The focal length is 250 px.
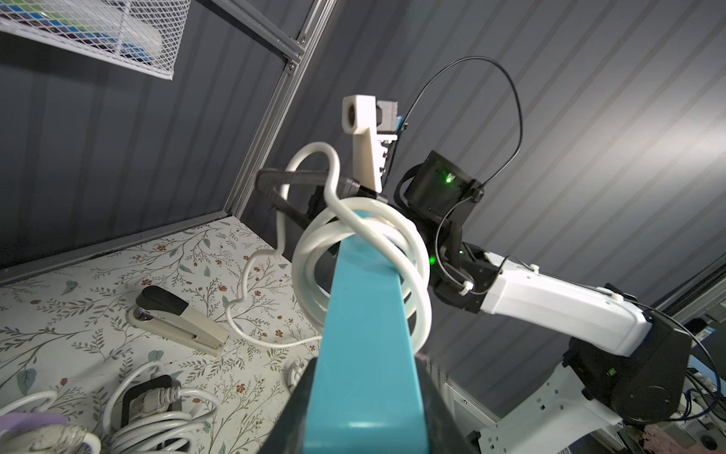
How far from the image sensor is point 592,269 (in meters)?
0.585

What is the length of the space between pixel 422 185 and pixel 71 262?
56.0 cm

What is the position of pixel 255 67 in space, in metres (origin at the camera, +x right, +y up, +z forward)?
(-0.231, 0.322, 0.548)

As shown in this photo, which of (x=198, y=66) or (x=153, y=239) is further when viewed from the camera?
(x=153, y=239)

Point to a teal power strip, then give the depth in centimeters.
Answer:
(365, 354), 7.6 centimeters

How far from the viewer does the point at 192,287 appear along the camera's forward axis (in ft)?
1.638

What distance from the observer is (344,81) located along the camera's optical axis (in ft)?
2.045

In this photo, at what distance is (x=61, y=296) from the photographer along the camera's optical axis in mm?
368

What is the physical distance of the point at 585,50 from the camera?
1.641 feet

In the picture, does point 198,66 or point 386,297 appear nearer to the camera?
point 386,297

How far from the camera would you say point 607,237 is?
56.3 centimetres

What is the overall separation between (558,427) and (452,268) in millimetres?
276

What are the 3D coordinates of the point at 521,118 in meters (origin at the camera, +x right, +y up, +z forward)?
(0.332, 0.212, 0.532)

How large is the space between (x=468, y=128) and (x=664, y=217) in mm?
437

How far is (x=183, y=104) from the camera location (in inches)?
18.05

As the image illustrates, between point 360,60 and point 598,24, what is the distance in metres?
0.470

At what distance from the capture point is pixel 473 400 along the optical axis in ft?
2.384

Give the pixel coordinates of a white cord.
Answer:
(396, 235)

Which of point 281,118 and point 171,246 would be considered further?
point 281,118
